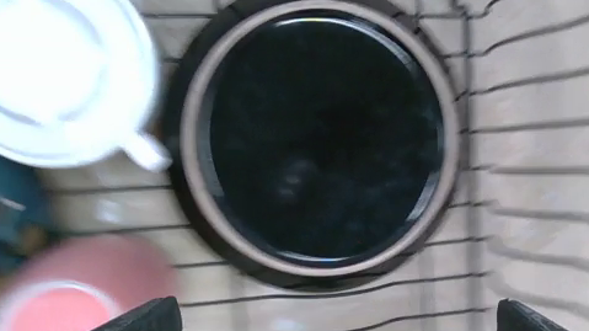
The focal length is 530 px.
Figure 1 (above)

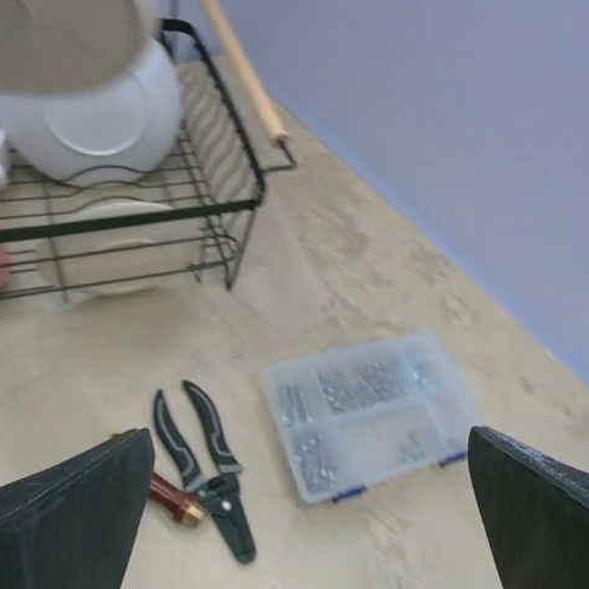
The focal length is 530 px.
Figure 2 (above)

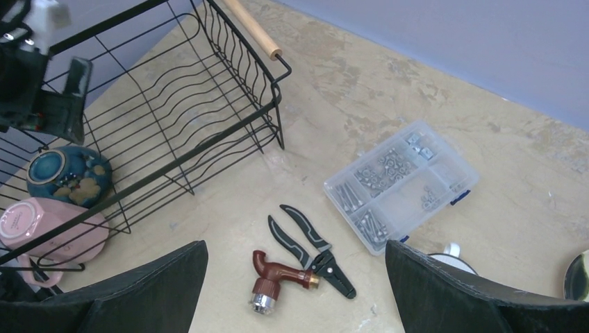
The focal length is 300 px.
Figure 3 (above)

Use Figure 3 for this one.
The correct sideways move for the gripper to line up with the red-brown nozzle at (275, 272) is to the left.
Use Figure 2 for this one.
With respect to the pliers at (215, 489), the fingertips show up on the right side of the frame.
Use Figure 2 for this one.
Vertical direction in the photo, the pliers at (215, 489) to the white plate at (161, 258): up.
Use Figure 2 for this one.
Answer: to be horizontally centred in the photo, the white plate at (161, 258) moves right.
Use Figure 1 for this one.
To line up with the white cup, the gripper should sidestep left.
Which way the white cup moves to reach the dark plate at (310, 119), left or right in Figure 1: right.
